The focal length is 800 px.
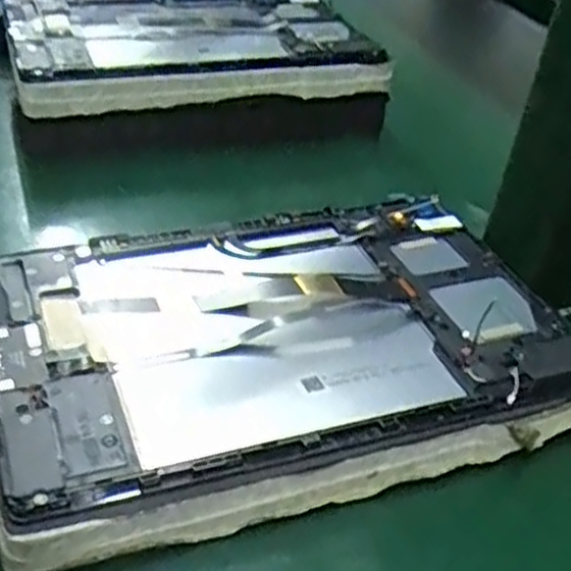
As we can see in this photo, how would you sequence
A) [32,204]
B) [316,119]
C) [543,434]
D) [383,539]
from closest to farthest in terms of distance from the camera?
[383,539]
[543,434]
[32,204]
[316,119]

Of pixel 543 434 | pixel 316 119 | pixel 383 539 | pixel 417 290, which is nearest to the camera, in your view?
pixel 383 539

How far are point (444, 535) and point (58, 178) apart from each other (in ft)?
1.052

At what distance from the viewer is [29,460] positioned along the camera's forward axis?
0.861ft

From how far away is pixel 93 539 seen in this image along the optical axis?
0.256 metres

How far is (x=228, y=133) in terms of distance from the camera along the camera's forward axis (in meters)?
0.536

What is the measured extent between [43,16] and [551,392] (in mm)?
433

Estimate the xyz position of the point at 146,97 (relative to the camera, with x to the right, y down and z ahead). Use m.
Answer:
(-0.087, -0.118, 0.498)

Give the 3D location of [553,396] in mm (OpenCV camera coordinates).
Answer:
(105, 44, 318)

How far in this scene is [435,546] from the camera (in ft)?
0.949

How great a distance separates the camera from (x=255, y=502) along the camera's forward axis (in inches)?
10.98

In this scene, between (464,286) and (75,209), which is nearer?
(464,286)

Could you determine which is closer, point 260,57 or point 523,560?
point 523,560

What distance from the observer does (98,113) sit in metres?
0.493

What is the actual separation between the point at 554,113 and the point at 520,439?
0.470 feet

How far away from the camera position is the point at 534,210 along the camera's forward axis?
1.230 ft

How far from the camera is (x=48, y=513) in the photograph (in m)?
0.250

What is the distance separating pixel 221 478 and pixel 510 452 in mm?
122

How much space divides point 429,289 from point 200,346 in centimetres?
11.3

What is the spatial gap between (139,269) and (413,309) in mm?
126

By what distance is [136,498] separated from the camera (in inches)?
10.19

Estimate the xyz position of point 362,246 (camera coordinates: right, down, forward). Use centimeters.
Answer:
(3.8, -1.9, 39.4)

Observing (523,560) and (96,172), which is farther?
(96,172)
